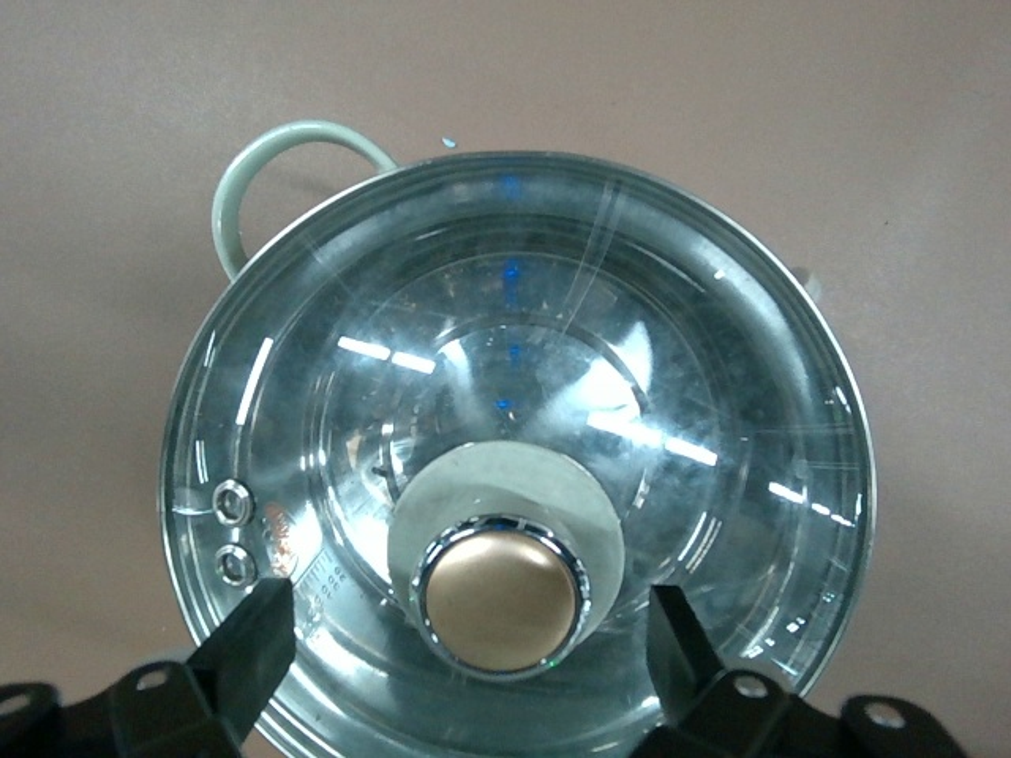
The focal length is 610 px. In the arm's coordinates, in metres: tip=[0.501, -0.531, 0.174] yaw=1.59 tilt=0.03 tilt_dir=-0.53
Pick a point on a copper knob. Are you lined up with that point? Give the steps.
Copper knob: pixel (503, 599)
Going straight down, the gripper lands at: (472, 617)
Offset right in the picture ≈ 0.009 m
Offset up in the picture ≈ 0.012 m
Picture right, in the arm's axes = (cos(yaw), sin(yaw)) = (cos(1.59), sin(1.59)) = (-0.019, 1.000)
Picture up, in the arm's axes = (-sin(yaw), cos(yaw)) = (-1.000, -0.019)
Move = offset right × picture right + offset up × picture up = 0.009 × (-0.019, 1.000) + 0.012 × (-1.000, -0.019) = (-0.012, 0.009) m
Goal = tip + move = (0.501, -0.531) + (-0.012, 0.009) = (0.489, -0.522) m
Distance to move = √((-0.012)² + 0.009²) = 0.015 m
Lined up (within 0.02 m)? 0.015 < 0.02, so yes
